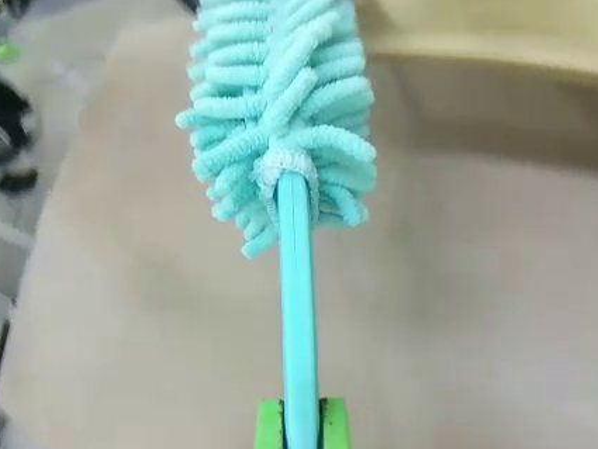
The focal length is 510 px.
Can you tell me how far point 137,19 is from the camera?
2.248 metres

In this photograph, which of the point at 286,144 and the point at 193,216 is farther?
the point at 193,216

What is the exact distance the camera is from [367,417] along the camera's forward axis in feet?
1.329

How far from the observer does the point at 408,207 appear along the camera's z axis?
0.454m

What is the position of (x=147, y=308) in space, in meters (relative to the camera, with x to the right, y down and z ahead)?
(-0.167, 0.091, 0.536)

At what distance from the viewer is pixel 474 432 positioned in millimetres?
366

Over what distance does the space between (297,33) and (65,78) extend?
101.28 inches

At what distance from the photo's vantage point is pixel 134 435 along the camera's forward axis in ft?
1.607

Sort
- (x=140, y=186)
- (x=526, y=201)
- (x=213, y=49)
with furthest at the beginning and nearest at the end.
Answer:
(x=140, y=186) > (x=526, y=201) > (x=213, y=49)

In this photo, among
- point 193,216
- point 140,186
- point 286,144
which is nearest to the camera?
point 286,144

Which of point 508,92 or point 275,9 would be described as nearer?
point 275,9

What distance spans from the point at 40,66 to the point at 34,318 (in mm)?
2421

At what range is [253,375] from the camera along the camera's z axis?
1.507ft

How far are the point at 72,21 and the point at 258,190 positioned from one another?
2916 millimetres

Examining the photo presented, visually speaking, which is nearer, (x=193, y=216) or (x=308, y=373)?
(x=308, y=373)

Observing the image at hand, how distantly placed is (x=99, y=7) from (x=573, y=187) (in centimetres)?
270.6

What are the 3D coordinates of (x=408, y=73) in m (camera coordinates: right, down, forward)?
(0.112, -0.155, 0.500)

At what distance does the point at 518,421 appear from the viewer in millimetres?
355

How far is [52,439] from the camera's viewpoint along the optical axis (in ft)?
1.757

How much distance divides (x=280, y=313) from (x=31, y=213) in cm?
201.1

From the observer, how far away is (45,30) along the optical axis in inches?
104.45

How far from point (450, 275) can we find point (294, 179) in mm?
303

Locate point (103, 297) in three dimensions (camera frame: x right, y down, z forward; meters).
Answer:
(-0.232, 0.084, 0.569)
